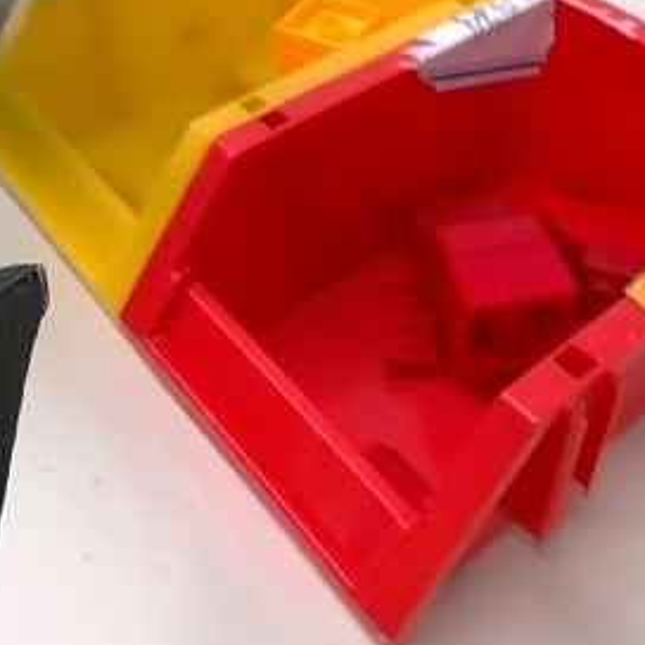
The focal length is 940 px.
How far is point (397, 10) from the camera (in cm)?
36.9
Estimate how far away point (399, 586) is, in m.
0.215
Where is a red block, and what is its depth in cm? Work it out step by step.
Position in the image: (508, 295)
Edges: (439, 309), (577, 286)
Apparent span = sqrt((577 - 439)**2 + (309 - 286)**2) = 140 px
Physical span ~ 4.2 cm
Distance = focal length * physical span / apparent span = 940 * 4.2 / 140 = 28.2 cm
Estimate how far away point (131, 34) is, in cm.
36.5
